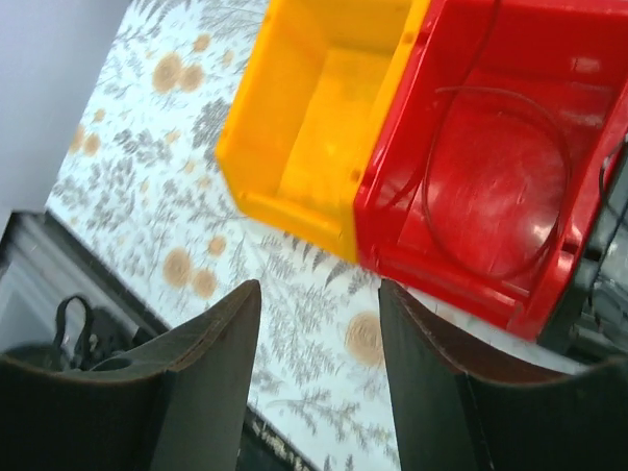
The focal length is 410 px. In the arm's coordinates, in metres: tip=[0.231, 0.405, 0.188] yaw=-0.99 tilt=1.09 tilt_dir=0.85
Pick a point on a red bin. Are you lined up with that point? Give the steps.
Red bin: pixel (559, 79)
Spot straight below the gripper: (430, 294)
Error right in the image ≈ 0.093 m
Error up in the image ≈ 0.138 m
Image right, in the arm's axes = (cos(yaw), sin(yaw)) = (cos(-0.99), sin(-0.99)) = (0.549, -0.836)
Image up, in the arm's axes = (-sin(yaw), cos(yaw)) = (0.836, 0.549)
Move = error right × image right + error up × image up = 0.093 × (0.549, -0.836) + 0.138 × (0.836, 0.549) = (0.166, -0.002) m
New position = tip + move = (0.231, 0.405) + (0.166, -0.002) = (0.397, 0.403) m
Length of the move = √(0.166² + (-0.002)²) = 0.166 m
Lined up (within 0.02 m)? 0.166 ≥ 0.02, so no
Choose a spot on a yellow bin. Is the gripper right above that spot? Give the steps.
Yellow bin: pixel (333, 46)
Spot straight below the gripper: (430, 294)
Error right in the image ≈ -0.071 m
Error up in the image ≈ 0.212 m
Image right, in the arm's axes = (cos(yaw), sin(yaw)) = (cos(-0.99), sin(-0.99)) = (0.549, -0.836)
Image up, in the arm's axes = (-sin(yaw), cos(yaw)) = (0.836, 0.549)
Move = error right × image right + error up × image up = -0.071 × (0.549, -0.836) + 0.212 × (0.836, 0.549) = (0.138, 0.176) m
New position = tip + move = (0.231, 0.405) + (0.138, 0.176) = (0.369, 0.581) m
Length of the move = √(0.138² + 0.176²) = 0.224 m
Lined up (within 0.02 m)? 0.224 ≥ 0.02, so no
